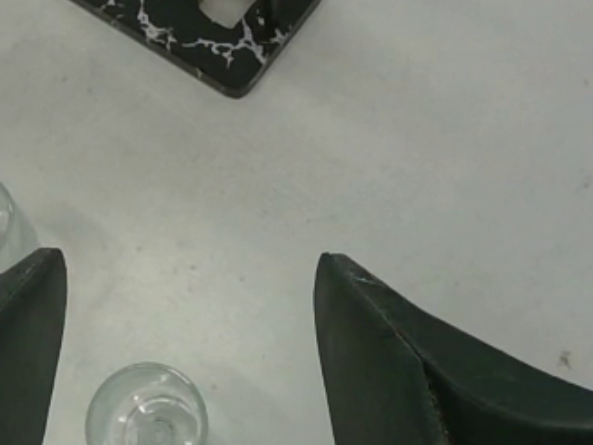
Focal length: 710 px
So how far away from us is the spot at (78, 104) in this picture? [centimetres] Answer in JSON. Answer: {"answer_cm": 56.8}
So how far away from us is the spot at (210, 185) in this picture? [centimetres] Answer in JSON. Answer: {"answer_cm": 55.6}
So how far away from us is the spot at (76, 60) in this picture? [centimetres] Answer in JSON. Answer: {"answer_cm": 58.0}
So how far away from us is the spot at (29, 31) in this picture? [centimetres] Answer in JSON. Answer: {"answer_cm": 58.4}
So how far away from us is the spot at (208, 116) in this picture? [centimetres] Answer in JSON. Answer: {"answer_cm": 57.5}
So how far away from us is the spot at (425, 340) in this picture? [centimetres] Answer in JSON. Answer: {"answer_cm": 9.8}
